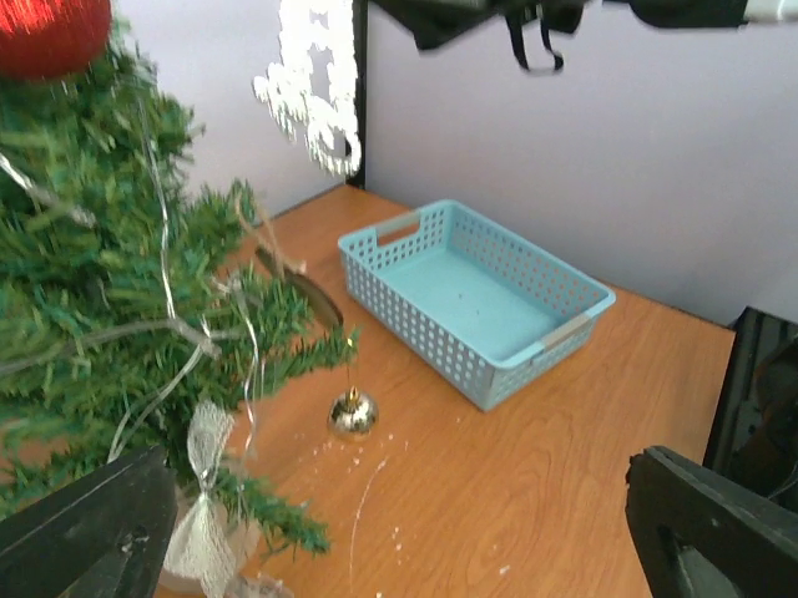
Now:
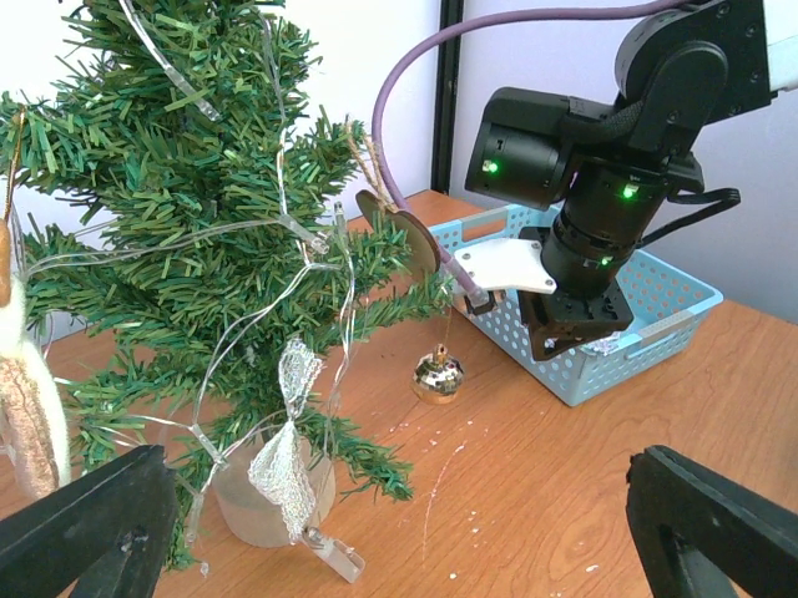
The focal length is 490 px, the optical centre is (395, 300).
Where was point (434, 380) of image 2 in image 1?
[349, 420]
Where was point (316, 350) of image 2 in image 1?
[227, 408]
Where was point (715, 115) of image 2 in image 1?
moved
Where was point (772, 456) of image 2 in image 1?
[656, 441]
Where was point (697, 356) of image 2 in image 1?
[596, 350]
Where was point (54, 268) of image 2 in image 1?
out of view
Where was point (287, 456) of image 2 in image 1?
[203, 527]
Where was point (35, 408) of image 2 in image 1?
out of view
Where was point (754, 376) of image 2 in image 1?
[644, 365]
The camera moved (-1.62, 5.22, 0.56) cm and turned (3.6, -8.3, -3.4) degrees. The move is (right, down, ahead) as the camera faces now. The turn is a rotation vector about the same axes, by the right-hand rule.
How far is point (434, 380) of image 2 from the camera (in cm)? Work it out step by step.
In image 1: (349, 420)
Lens distortion: small
With the camera's turn undone = (349, 420) rotated by (-3.6, 8.3, 3.4) degrees = (412, 452)
Disparity in y = 452 − 380 = 72 px
Pixels from centre = 452 − 300 = 152 px
Depth = (focal length × move down − pixels from centre × move ahead) ÷ disparity = (490 × 5.22 − 152 × 0.56) ÷ 72 = (2557.8 − 85.12) ÷ 72 = 2472.68 ÷ 72 = 34.3 cm
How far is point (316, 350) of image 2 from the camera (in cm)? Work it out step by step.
In image 1: (227, 408)
Lens distortion: small
With the camera's turn undone = (227, 408) rotated by (-3.6, 8.3, 3.4) degrees = (294, 428)
Disparity in y = 428 − 350 = 78 px
Pixels from centre = 428 − 300 = 128 px
Depth = (focal length × move down − pixels from centre × move ahead) ÷ disparity = (490 × 5.22 − 128 × 0.56) ÷ 78 = (2557.8 − 71.68) ÷ 78 = 2486.12 ÷ 78 = 31.9 cm
